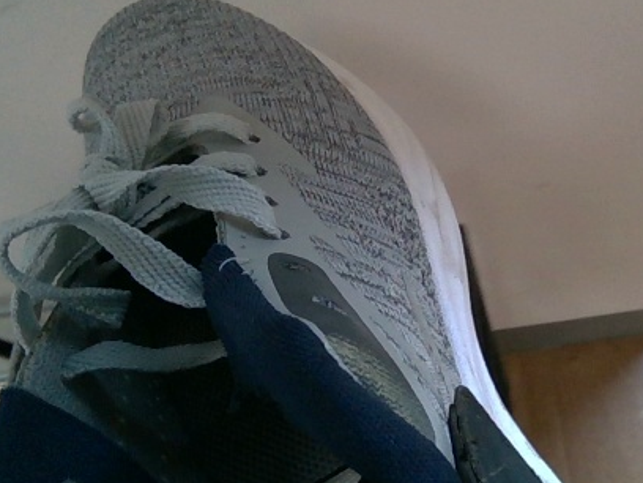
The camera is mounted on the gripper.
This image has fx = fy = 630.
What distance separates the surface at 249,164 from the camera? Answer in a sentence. Relative to the camera, the surface at 249,164 sits at a depth of 14.0 cm.
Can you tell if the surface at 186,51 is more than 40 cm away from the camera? no
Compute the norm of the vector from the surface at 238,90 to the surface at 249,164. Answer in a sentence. distance from the surface at 238,90 to the surface at 249,164 is roughly 3.8 cm
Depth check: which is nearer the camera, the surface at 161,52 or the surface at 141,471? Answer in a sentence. Between the surface at 161,52 and the surface at 141,471, the one closer to the camera is the surface at 141,471.
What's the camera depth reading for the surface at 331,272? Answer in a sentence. The camera's distance to the surface at 331,272 comes out to 11.0 cm.
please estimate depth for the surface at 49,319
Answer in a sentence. The distance from the camera to the surface at 49,319 is 13.2 cm.
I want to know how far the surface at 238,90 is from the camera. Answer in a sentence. The camera is separated from the surface at 238,90 by 16.9 cm.
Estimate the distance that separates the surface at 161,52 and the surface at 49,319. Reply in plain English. Straight-line distance, the surface at 161,52 to the surface at 49,319: 8.9 cm.
